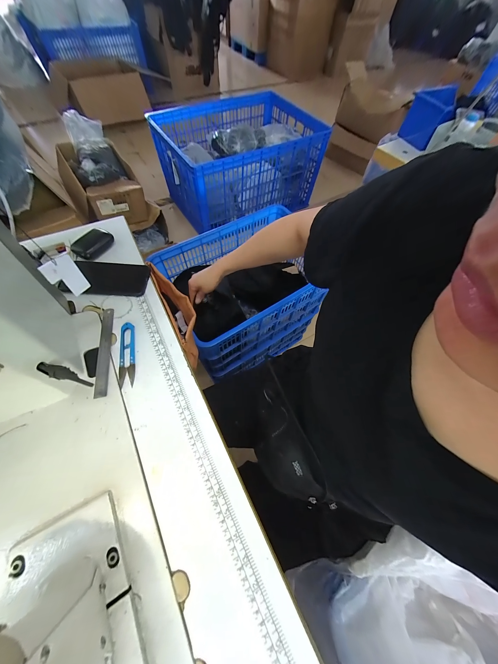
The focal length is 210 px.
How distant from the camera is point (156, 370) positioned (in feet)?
1.186

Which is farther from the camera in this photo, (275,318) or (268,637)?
(275,318)

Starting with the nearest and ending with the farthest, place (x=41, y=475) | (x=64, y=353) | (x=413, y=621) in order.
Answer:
1. (x=41, y=475)
2. (x=64, y=353)
3. (x=413, y=621)

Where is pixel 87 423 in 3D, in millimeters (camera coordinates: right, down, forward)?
(-238, 135, 312)

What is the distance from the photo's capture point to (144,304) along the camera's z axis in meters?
0.417

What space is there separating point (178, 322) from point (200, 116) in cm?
183.2

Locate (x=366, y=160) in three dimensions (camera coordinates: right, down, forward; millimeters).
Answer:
(992, -1450, 1794)

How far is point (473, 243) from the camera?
0.066 metres

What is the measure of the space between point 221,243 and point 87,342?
2.098 feet

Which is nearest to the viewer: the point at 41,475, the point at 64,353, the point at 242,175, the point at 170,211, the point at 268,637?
the point at 268,637

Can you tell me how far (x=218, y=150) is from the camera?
1.664 m

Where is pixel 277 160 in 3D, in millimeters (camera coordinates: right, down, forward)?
(181, -1092, 1353)

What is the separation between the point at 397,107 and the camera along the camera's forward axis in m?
1.615

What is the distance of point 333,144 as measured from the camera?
1.685 m

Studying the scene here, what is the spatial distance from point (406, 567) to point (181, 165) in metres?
1.757

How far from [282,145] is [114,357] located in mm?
1548

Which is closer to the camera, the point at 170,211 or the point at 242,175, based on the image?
the point at 242,175

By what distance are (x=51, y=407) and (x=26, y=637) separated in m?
0.230

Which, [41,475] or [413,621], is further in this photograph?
[413,621]

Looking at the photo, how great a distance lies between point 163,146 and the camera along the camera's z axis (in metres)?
1.290

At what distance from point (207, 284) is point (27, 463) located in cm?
43.7

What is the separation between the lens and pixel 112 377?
0.346 m

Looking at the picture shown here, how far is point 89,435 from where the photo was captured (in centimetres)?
30.5
